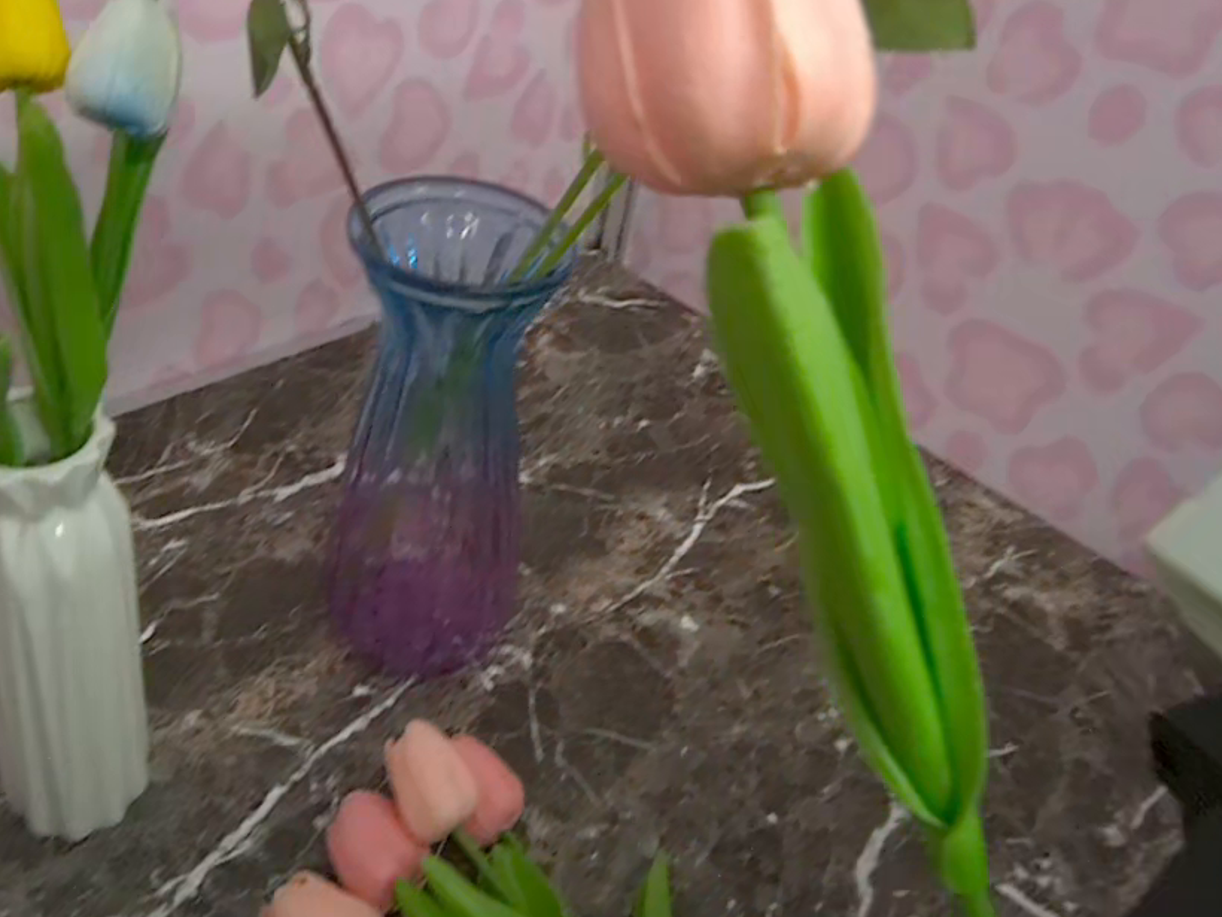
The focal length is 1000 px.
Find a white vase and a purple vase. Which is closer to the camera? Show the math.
White vase: pixel (46, 521), depth ~ 34.8 cm
Purple vase: pixel (423, 539), depth ~ 47.8 cm
Comparison: 34.8 < 47.8
Closer to the camera: white vase
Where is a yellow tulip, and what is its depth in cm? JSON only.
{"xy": [17, 48], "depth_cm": 32.1}
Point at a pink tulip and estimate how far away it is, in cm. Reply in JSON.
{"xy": [722, 17], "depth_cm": 11.8}
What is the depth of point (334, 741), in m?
0.487
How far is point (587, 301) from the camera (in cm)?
86.8
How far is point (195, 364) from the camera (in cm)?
71.7
